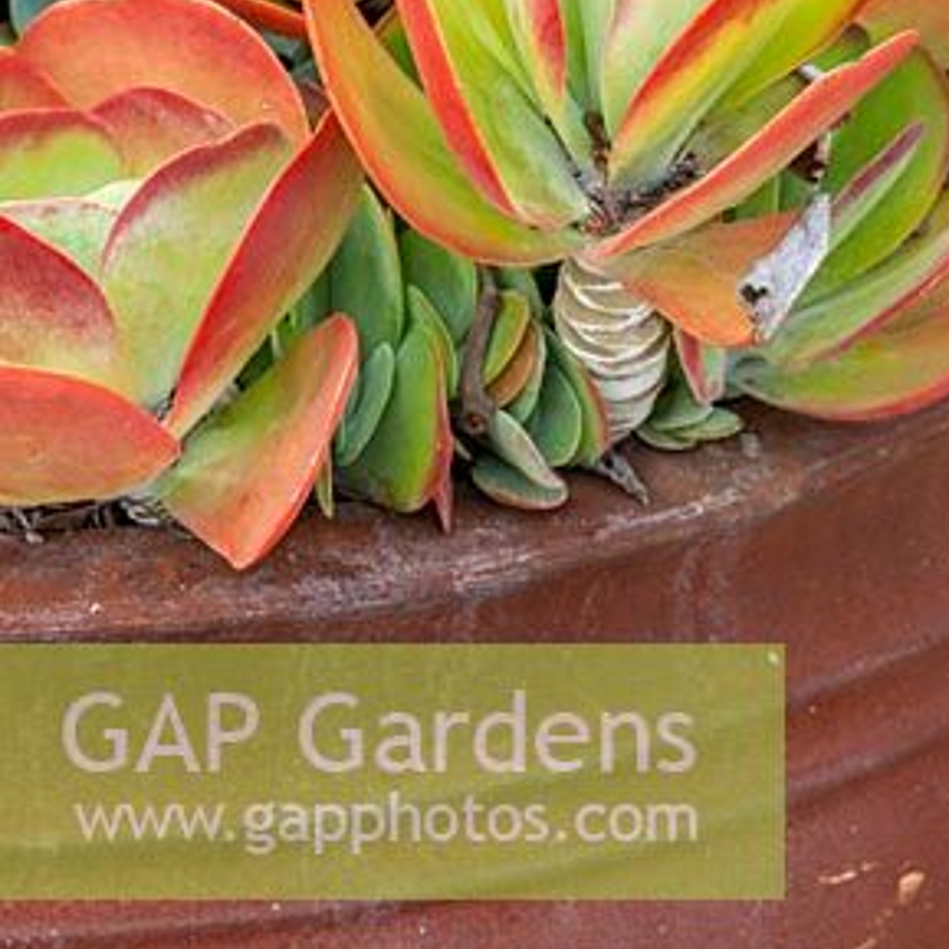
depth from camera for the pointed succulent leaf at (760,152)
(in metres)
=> Roughly 1.086 m.
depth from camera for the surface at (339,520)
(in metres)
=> Roughly 1.149 m.
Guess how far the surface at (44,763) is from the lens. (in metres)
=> Roughly 1.135 m.
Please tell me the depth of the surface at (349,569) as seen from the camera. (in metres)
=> Roughly 1.133 m.
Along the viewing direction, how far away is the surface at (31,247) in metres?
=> Roughly 1.081 m.
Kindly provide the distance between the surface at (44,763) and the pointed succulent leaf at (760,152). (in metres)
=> Roughly 0.213 m.
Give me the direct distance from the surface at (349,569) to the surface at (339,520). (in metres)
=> Roughly 0.020 m.
